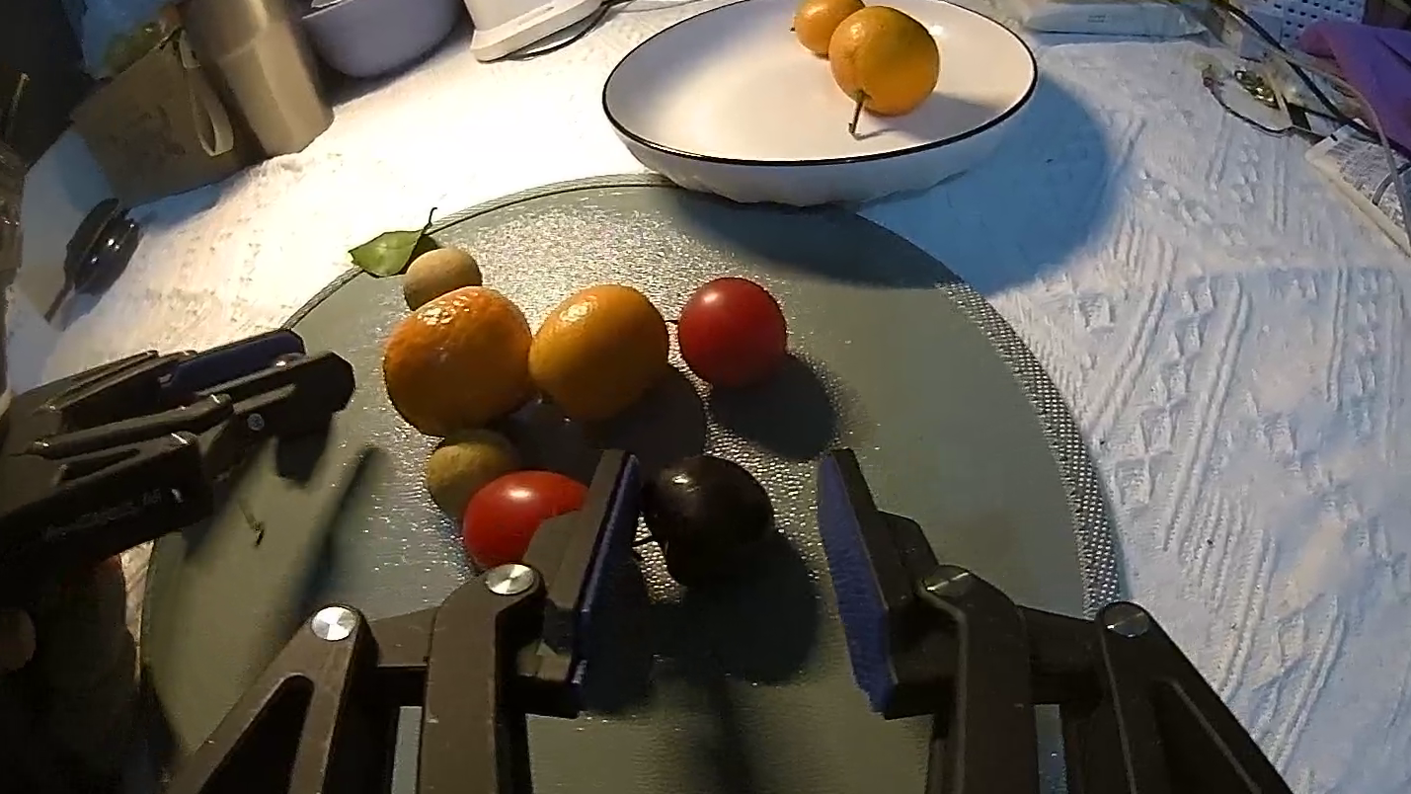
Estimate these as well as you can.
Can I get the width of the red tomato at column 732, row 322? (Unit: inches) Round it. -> 1 inch
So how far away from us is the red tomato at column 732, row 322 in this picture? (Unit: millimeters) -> 144 millimeters
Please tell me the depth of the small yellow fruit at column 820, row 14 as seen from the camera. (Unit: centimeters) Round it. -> 26 centimeters
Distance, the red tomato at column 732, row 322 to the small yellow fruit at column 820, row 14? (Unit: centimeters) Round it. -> 19 centimeters
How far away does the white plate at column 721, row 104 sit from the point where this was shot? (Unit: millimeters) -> 261 millimeters
